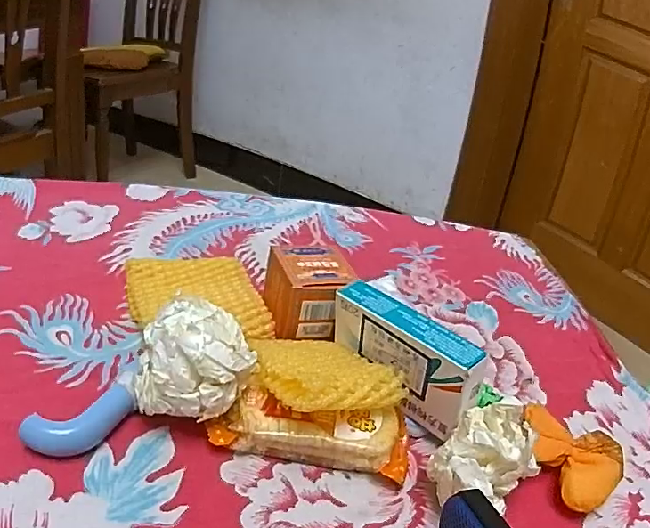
Looking through the camera, the blue curved handle at column 76, row 429 is about 21.9 cm away.
In this image, the depth of the smaller paper wad at column 481, row 451 is roughly 21.8 cm.
Along the camera's viewing axis, the orange wrapper at column 583, row 456 is 25.9 cm out.
The distance between the lens and the large crumpled paper ball at column 196, row 358 is 22.4 cm.
